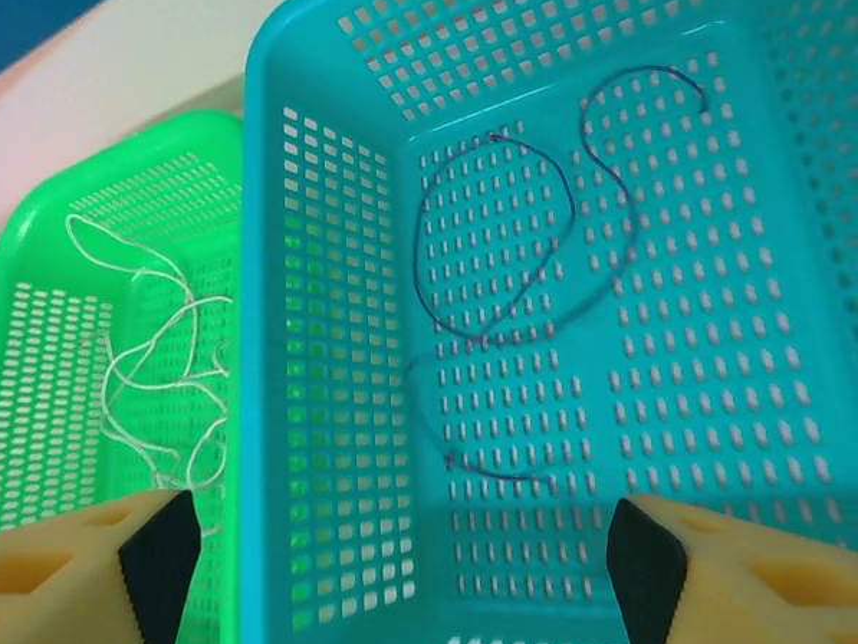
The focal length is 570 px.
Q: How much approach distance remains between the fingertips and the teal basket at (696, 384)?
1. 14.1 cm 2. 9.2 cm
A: 1.
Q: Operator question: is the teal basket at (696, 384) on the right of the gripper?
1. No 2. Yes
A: 2.
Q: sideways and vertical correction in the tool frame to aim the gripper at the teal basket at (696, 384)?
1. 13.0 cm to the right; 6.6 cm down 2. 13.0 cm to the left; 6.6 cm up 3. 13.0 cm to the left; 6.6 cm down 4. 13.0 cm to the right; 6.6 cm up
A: 1.
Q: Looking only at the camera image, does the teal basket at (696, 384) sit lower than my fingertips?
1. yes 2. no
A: 2.
